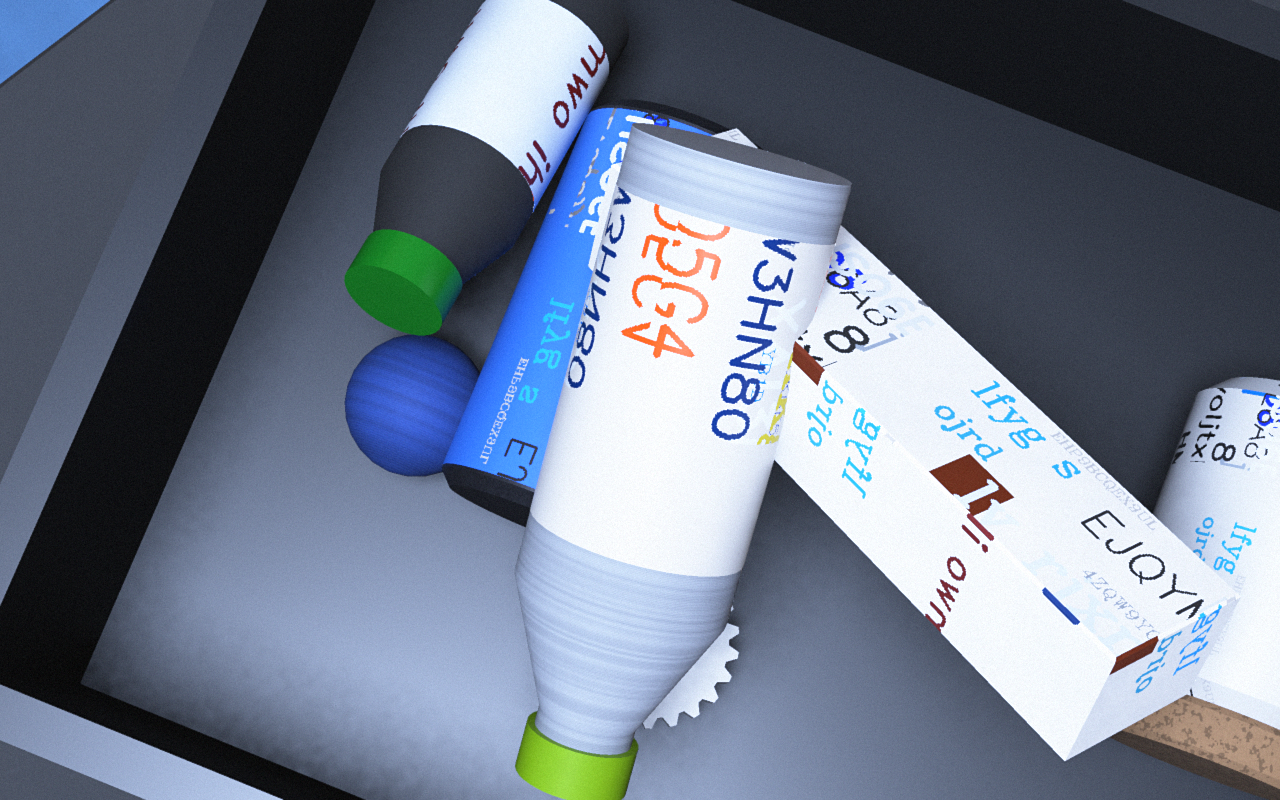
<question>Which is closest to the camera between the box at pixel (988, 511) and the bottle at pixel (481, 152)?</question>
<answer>the box</answer>
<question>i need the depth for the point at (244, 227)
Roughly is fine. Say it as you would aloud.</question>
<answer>sixty-seven centimetres</answer>
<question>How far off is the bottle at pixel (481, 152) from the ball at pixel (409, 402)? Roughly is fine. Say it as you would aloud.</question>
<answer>eight centimetres</answer>
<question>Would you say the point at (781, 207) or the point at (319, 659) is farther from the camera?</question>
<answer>the point at (319, 659)</answer>
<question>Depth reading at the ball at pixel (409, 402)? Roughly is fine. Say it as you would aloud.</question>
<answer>sixty-six centimetres</answer>
